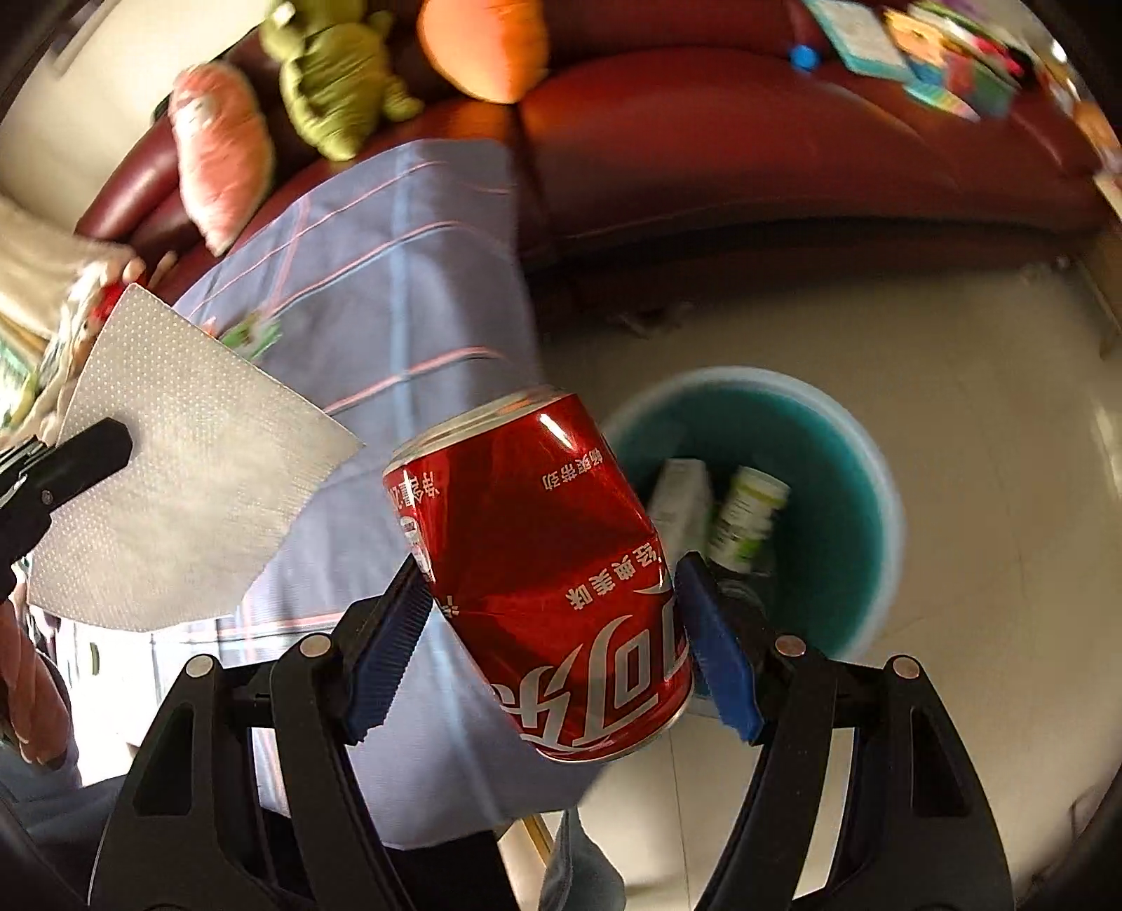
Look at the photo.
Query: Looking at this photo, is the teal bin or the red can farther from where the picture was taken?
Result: teal bin
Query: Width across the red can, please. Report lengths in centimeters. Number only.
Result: 5.2
